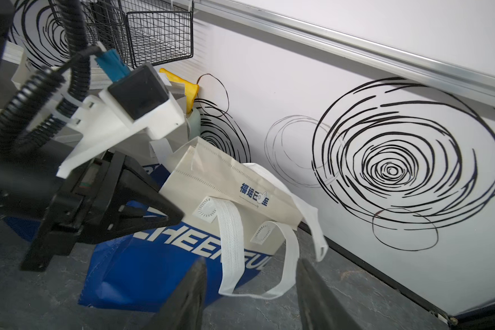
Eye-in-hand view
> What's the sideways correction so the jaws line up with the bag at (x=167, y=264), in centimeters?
left: 10.8
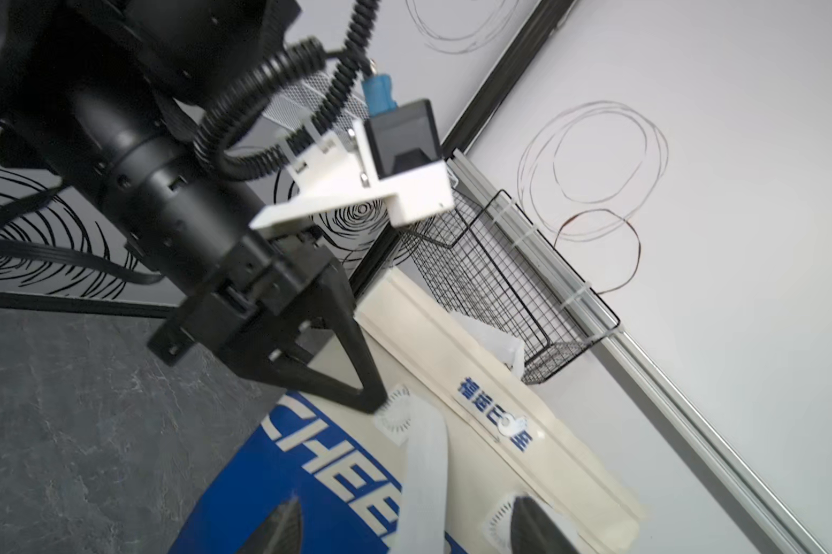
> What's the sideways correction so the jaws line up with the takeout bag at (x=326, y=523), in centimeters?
left: 4.8
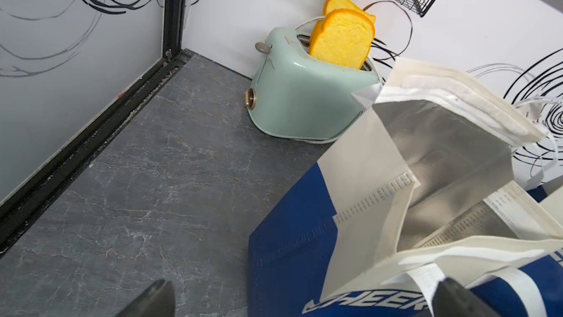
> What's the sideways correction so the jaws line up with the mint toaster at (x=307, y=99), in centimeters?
right: 1.0
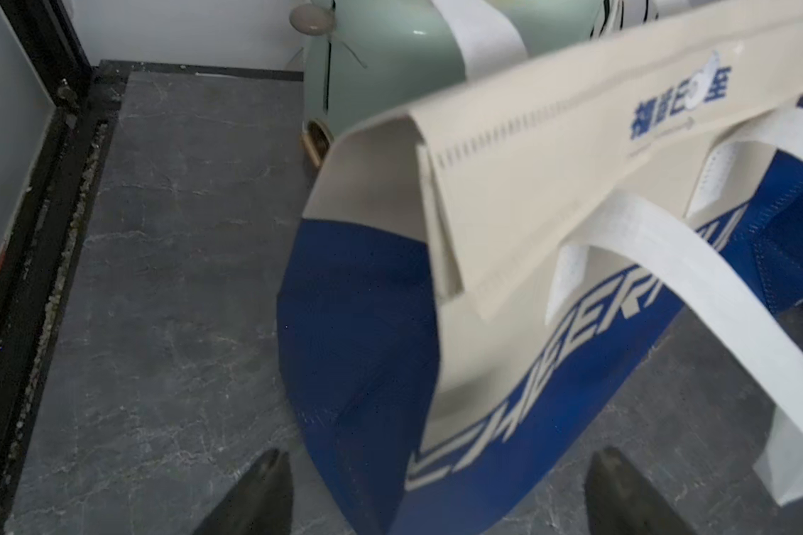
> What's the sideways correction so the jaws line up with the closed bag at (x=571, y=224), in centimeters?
right: 3.0
